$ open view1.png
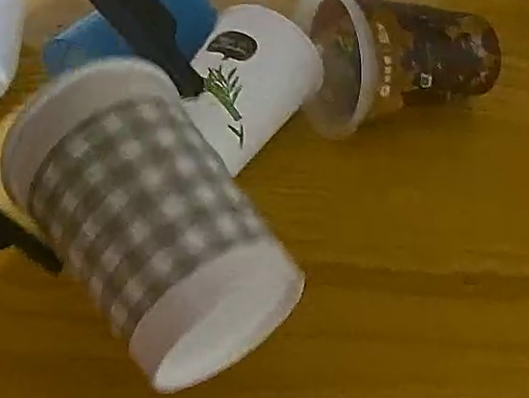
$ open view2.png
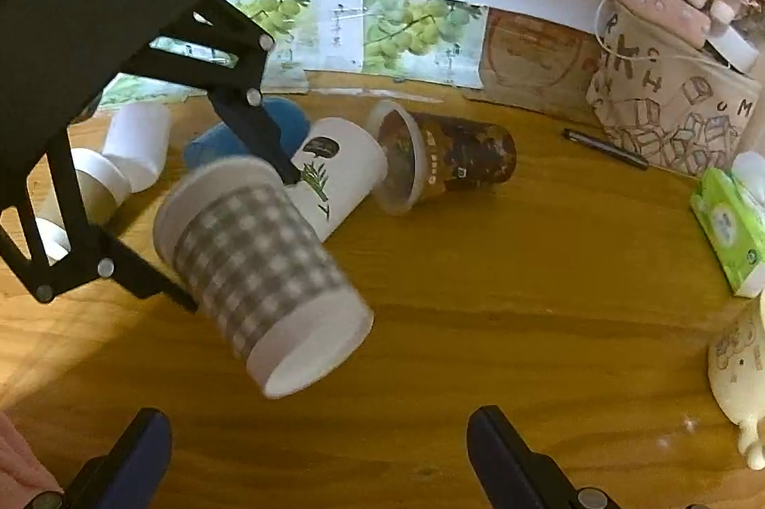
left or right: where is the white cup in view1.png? Left
